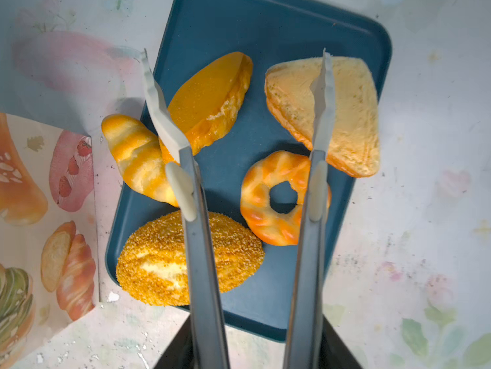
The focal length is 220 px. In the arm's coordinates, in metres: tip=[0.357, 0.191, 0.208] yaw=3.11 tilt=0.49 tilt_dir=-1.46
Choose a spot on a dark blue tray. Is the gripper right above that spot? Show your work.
Dark blue tray: pixel (261, 22)
Going straight down, the gripper lands at: (260, 241)
Gap right in the picture ~ 0.002 m
Gap up in the picture ~ 0.253 m
Picture right, in the arm's axes = (cos(yaw), sin(yaw)) = (cos(3.11), sin(3.11)) = (-1.000, 0.032)
Picture up, in the arm's axes = (-sin(yaw), cos(yaw)) = (-0.032, -1.000)
Move = gap right * picture right + gap up * picture up = 0.002 * (-1.000, 0.032) + 0.253 * (-0.032, -1.000) = (-0.010, -0.253) m
Target = tip + move = (0.357, 0.191) + (-0.010, -0.253) = (0.347, -0.062) m
Distance to move = sqrt((-0.010)**2 + (-0.253)**2) = 0.253 m
Lined up (within 0.02 m)? 0.253 >= 0.02, so no
